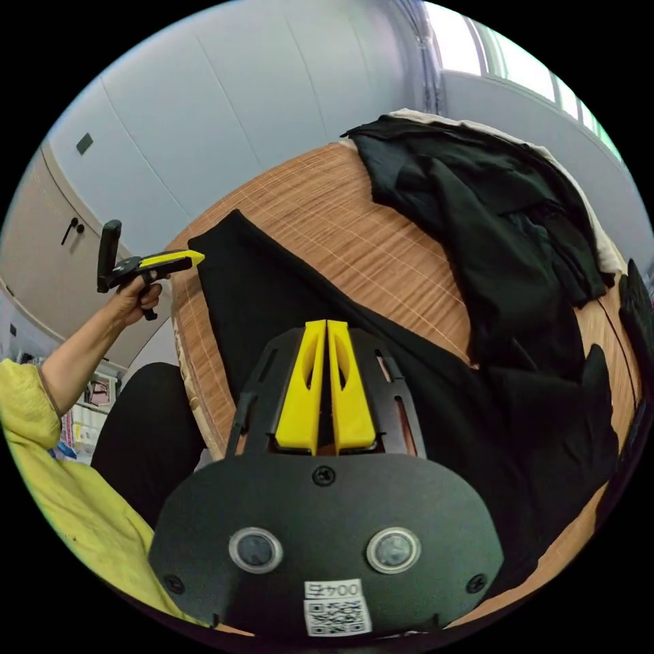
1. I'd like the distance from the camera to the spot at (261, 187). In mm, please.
460 millimetres
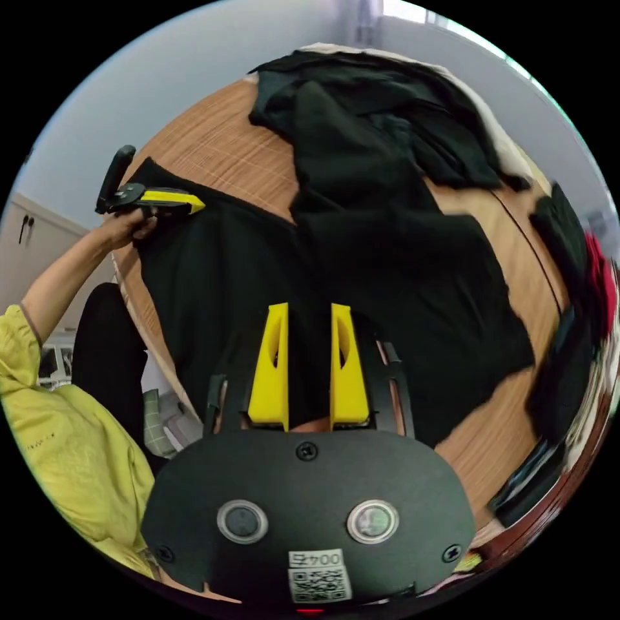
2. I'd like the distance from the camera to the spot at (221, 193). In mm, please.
260 millimetres
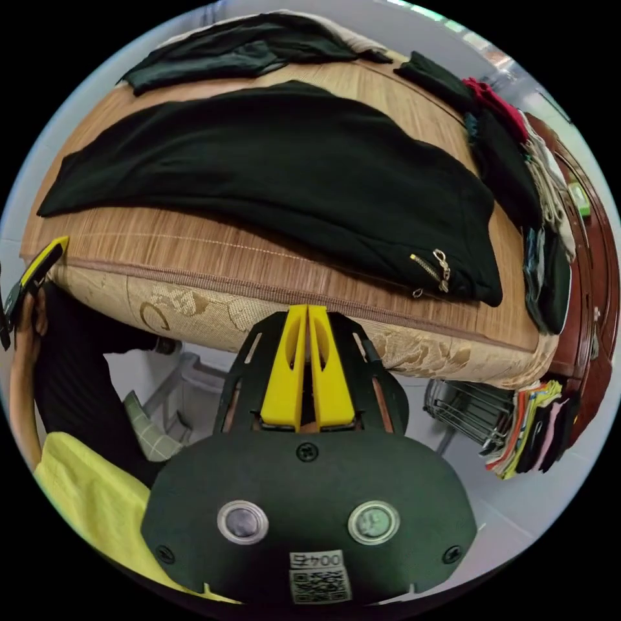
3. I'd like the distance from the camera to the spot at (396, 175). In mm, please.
186 millimetres
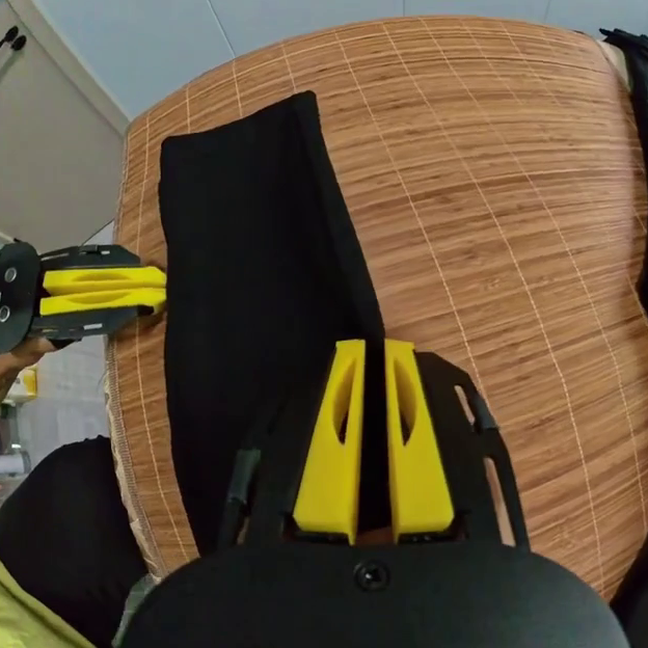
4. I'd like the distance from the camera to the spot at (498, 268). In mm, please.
182 millimetres
